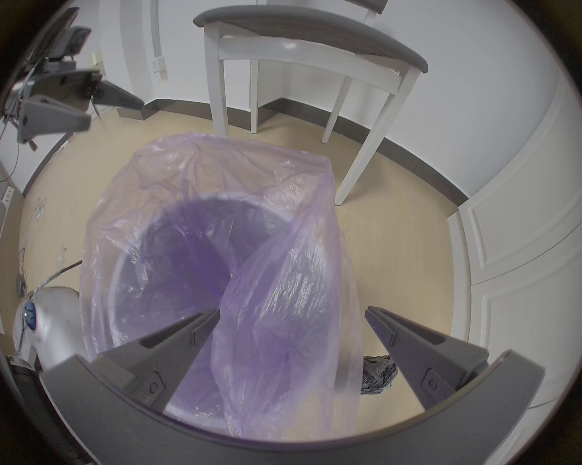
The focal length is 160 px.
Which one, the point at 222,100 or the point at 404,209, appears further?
the point at 404,209

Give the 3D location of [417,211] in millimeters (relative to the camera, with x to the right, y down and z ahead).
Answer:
(553, -92, 567)

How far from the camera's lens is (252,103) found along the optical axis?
0.513 metres

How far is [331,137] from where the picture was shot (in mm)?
704

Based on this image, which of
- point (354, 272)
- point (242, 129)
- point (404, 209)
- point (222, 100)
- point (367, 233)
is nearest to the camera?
point (222, 100)

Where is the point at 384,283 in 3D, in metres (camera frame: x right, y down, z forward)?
(0.269, 0.146, 0.398)

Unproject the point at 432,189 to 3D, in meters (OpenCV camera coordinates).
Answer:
(0.806, -0.247, 0.687)

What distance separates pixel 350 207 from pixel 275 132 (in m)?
0.489

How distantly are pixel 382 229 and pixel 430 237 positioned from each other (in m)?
0.263

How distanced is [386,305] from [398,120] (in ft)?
2.597

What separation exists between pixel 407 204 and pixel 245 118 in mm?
801

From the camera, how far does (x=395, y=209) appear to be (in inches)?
21.34

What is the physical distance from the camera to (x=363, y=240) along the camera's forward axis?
1.484 ft

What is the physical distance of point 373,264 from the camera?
42.0cm

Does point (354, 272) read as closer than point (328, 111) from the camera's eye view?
Yes

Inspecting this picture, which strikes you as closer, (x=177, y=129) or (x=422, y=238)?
(x=422, y=238)

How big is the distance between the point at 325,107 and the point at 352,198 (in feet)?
1.744

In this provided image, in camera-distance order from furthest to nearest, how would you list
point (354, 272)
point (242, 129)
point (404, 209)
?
point (242, 129)
point (404, 209)
point (354, 272)

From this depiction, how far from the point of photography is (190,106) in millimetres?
613

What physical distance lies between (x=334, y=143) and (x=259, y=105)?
0.390m

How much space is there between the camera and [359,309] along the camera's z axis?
13.87 inches

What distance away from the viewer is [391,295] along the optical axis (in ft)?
1.260

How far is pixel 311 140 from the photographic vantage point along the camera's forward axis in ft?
2.173
